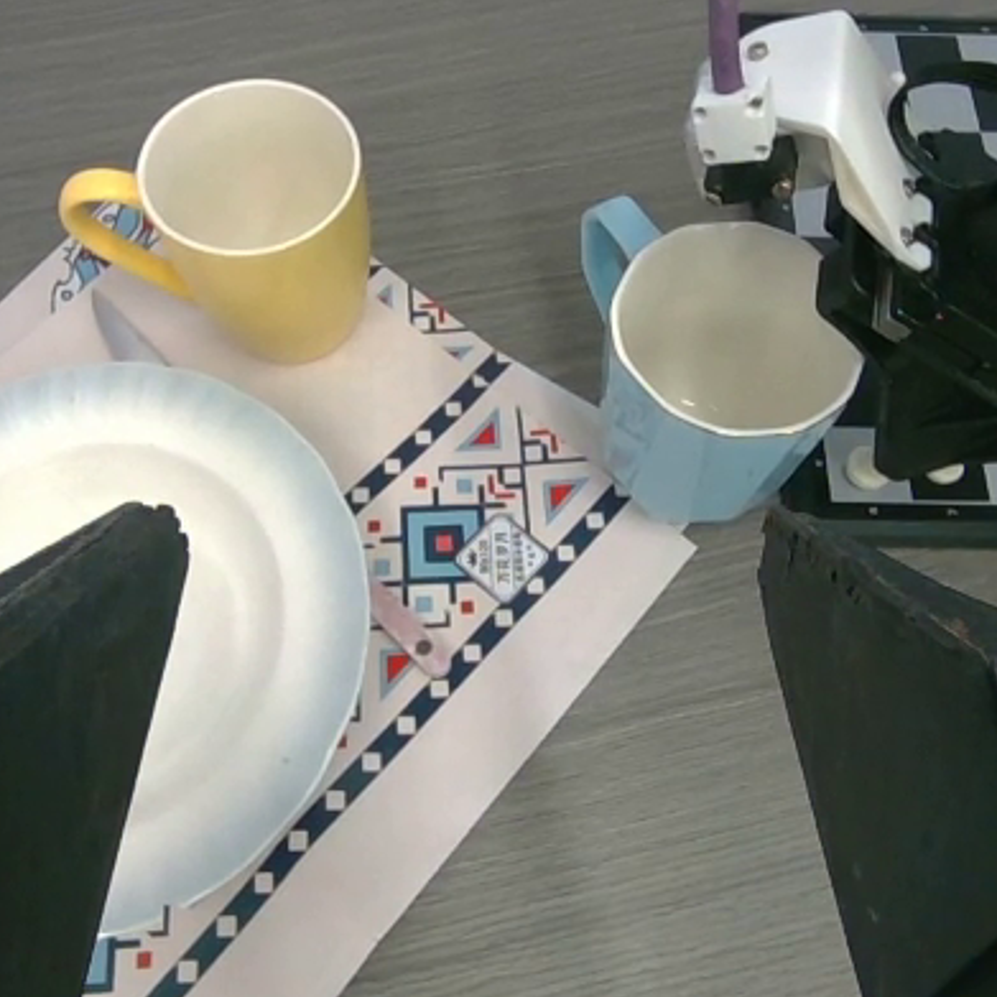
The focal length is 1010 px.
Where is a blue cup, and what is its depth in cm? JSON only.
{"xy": [730, 378], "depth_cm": 40.3}
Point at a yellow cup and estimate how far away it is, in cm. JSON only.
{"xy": [248, 179], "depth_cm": 41.2}
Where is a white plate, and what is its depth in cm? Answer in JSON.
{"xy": [44, 452], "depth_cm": 39.9}
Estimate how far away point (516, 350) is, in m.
0.445
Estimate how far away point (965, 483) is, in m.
0.400
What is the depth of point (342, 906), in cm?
34.6
